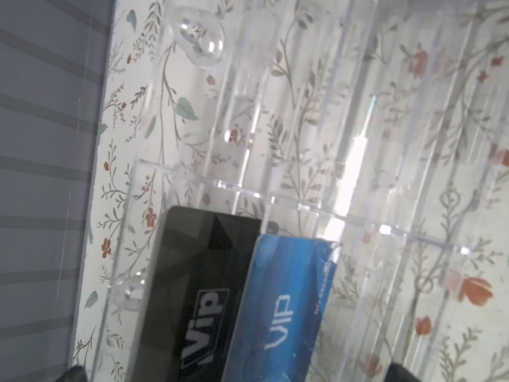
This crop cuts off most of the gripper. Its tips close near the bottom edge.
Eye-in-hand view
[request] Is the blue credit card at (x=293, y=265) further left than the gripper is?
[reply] No.
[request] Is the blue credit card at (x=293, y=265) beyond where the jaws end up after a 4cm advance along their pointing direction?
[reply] No.
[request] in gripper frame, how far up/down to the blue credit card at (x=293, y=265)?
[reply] 2.0cm up.
